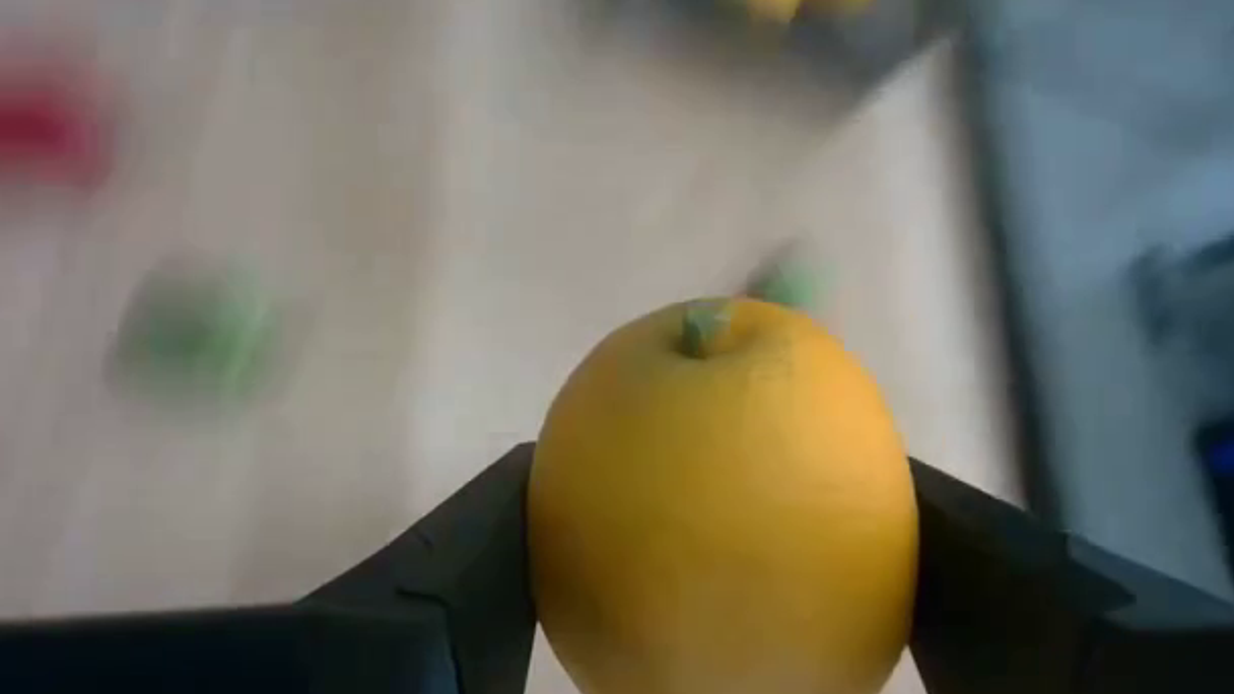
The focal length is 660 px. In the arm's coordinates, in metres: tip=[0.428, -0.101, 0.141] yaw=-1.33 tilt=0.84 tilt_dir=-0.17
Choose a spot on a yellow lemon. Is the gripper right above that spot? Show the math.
Yellow lemon: pixel (715, 500)
Where the gripper would land: (716, 476)
Error right in the picture ≈ -0.017 m
Error up in the picture ≈ -0.010 m
Picture right, in the arm's axes = (cos(yaw), sin(yaw)) = (cos(-1.33), sin(-1.33)) = (0.238, -0.971)
Picture up, in the arm's axes = (-sin(yaw), cos(yaw)) = (0.971, 0.238)
Move = error right · picture right + error up · picture up = -0.017 · (0.238, -0.971) + (-0.010) · (0.971, 0.238) = (-0.014, 0.014) m
Goal = tip + move = (0.428, -0.101) + (-0.014, 0.014) = (0.414, -0.087) m
Length of the move = √((-0.014)² + 0.014²) = 0.01980 m
Lined up (within 0.02 m)? 0.01980 < 0.02, so yes
